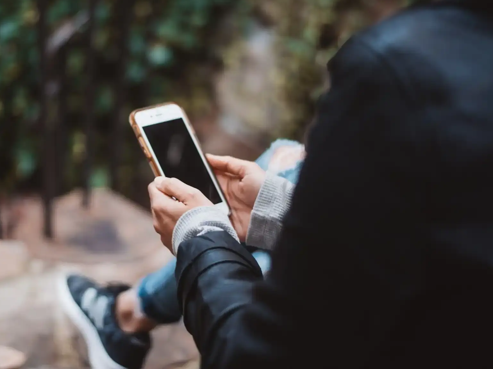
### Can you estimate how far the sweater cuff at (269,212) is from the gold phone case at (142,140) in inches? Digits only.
6.5

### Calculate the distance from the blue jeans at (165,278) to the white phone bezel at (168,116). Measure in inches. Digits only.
9.3

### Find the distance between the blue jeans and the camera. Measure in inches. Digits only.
49.0

